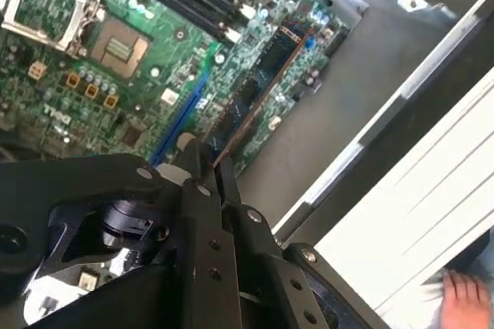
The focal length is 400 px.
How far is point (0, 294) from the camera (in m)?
0.066
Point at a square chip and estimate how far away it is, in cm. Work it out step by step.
Pixel: (119, 48)
Endpoints: (99, 35), (141, 60)
Size in pixels = √((141 − 99)² + (60 − 35)²) = 49 px
Real size ≈ 4.0 cm
Distance from the camera = focal length × real size / size in pixels = 400 × 4.0 / 49 = 32.7 cm
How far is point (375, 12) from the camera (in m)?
0.310
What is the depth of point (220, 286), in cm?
7.9
